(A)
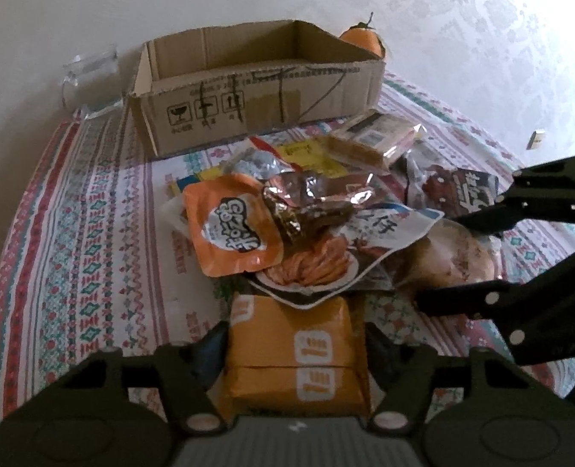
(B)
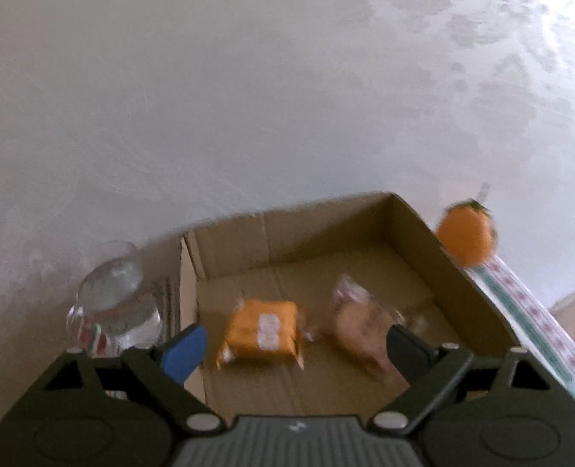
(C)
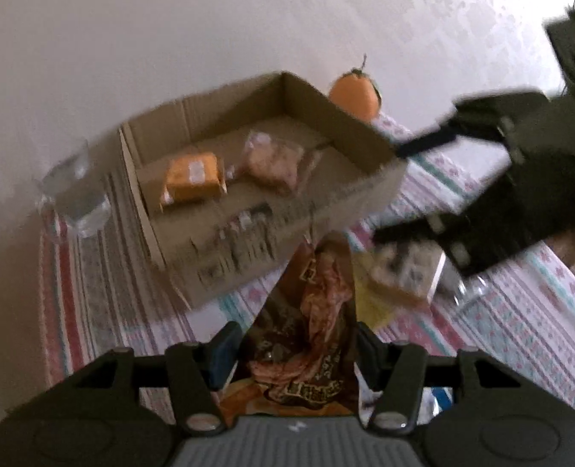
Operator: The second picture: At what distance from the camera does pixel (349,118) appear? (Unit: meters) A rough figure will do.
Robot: 0.32 meters
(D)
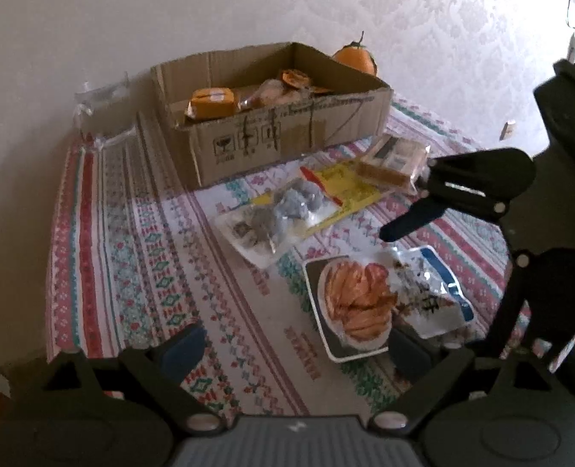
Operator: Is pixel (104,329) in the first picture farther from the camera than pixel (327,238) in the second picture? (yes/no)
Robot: No
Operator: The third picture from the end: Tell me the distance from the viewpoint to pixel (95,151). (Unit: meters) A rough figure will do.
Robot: 0.27 meters
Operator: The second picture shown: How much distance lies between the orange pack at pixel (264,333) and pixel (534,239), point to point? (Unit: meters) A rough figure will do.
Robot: 0.64 meters
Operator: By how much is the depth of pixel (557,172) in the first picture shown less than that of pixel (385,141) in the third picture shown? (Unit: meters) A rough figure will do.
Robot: 0.17 meters
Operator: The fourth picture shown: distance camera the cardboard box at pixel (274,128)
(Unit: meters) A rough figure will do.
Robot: 0.30 meters
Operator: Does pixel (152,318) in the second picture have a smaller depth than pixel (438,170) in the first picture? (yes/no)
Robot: No
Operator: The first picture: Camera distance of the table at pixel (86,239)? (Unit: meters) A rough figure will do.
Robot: 0.22 meters
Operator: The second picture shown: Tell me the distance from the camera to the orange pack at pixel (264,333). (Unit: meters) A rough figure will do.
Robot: 0.25 meters
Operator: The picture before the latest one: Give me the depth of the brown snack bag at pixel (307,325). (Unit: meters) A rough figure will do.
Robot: 0.14 meters
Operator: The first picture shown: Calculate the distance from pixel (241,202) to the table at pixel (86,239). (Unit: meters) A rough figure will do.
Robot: 0.13 meters
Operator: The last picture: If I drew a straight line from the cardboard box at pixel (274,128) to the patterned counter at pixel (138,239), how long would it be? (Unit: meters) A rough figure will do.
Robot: 0.17 meters
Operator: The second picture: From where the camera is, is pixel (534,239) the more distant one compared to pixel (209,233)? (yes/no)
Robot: Yes
